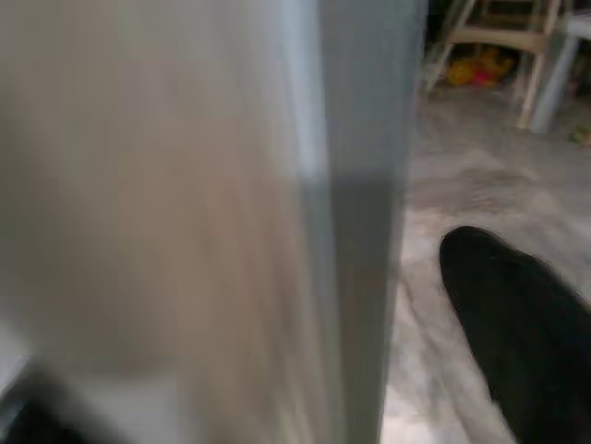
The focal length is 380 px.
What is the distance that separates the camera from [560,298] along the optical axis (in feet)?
0.216

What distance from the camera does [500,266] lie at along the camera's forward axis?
0.078 metres

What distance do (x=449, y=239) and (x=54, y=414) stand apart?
0.105m

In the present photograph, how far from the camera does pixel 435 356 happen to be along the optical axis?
892 millimetres

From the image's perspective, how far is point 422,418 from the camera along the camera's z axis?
801mm

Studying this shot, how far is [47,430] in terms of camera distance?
0.072 metres

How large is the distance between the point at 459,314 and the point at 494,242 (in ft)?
0.063

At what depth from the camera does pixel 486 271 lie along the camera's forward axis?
3.20 inches

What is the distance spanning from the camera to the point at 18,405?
0.075 meters

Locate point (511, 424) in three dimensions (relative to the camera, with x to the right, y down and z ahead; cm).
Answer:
(4.1, 3.9, 7.3)

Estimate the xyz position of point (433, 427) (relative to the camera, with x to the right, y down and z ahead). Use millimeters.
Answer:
(282, 432, 788)

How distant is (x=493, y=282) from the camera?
0.078 meters

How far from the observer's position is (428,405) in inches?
32.27

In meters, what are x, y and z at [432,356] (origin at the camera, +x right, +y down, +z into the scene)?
(0.317, 0.321, 0.895)
